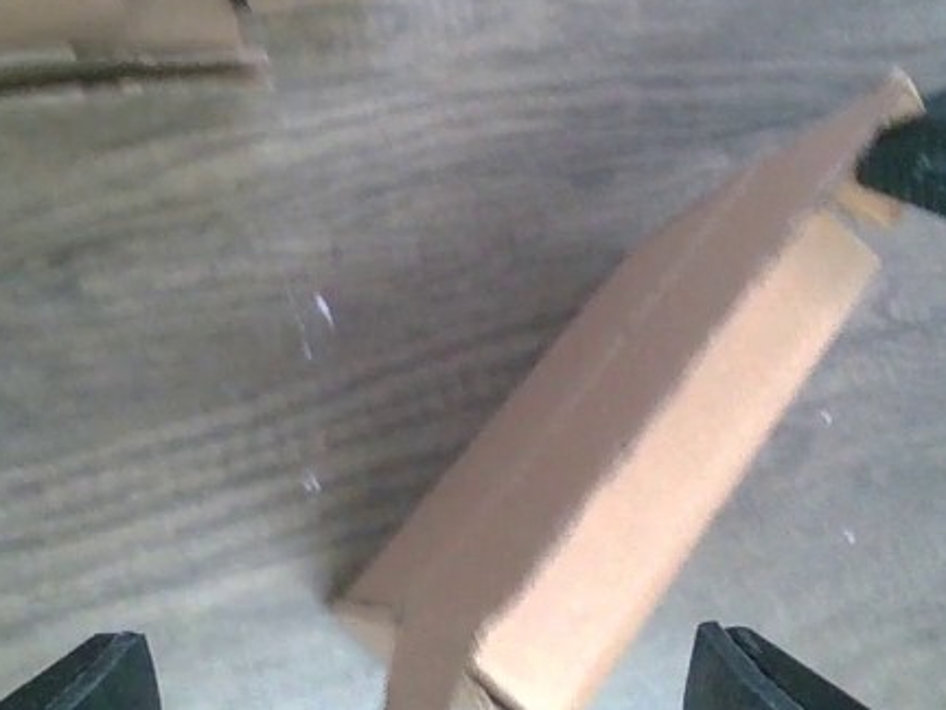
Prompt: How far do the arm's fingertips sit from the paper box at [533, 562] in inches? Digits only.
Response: 3.2

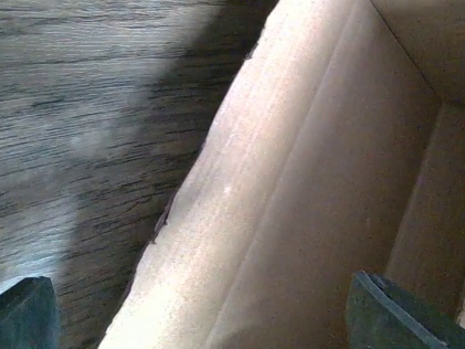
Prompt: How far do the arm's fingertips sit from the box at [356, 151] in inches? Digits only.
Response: 4.4

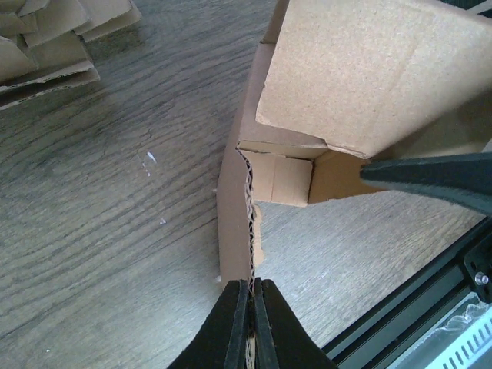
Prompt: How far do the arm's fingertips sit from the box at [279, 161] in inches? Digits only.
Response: 8.7

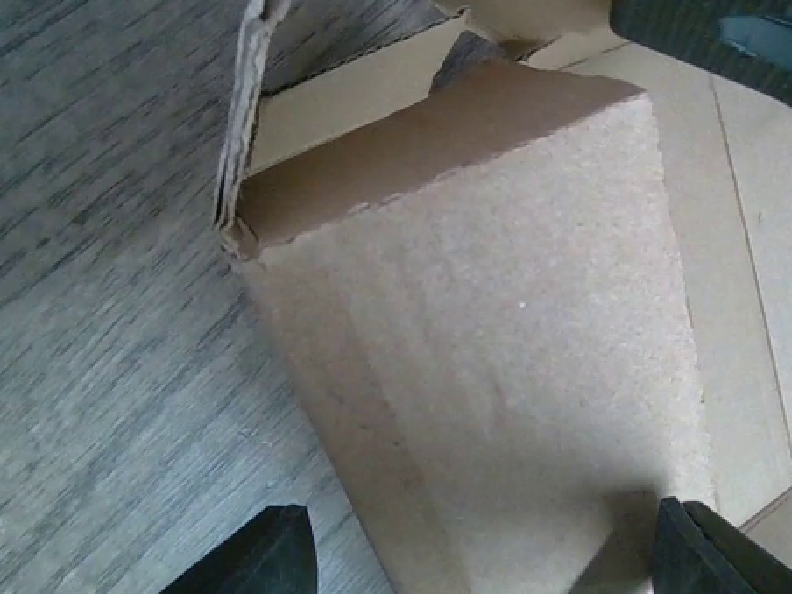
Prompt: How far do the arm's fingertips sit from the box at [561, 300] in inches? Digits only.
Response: 1.5

